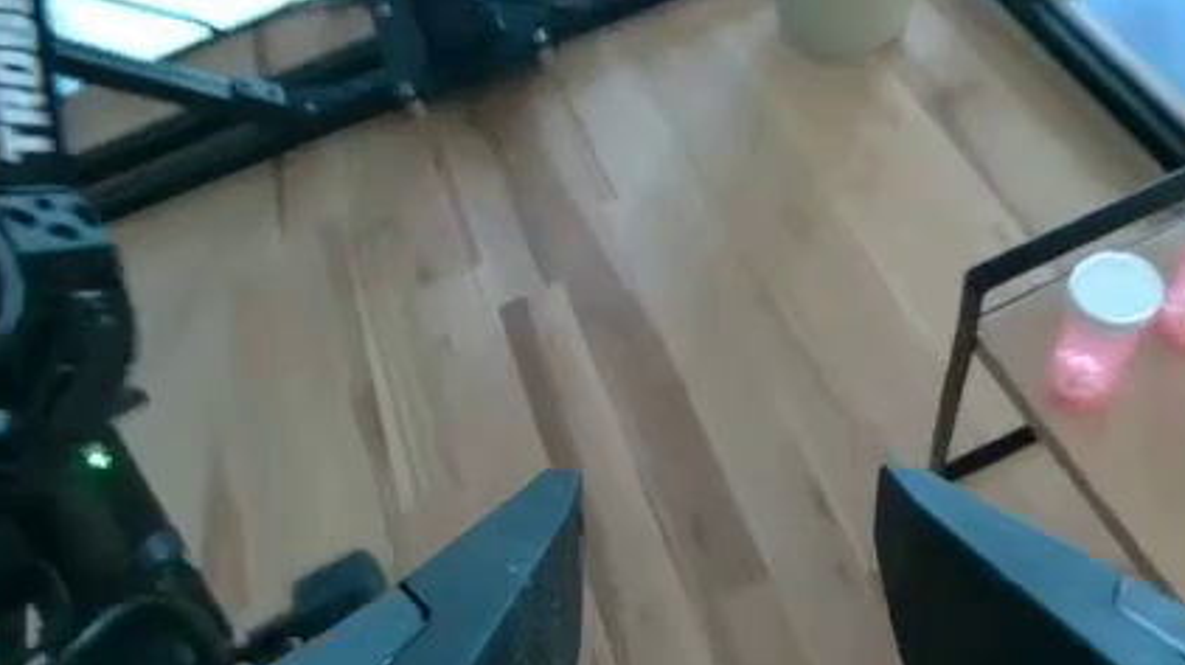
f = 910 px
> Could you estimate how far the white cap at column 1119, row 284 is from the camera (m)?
0.28
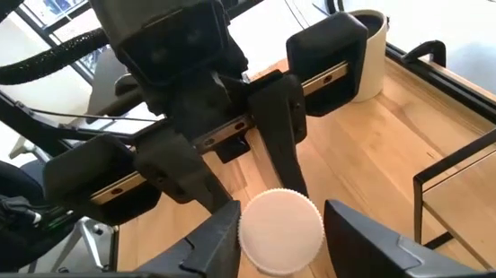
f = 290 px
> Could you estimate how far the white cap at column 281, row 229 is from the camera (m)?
0.09
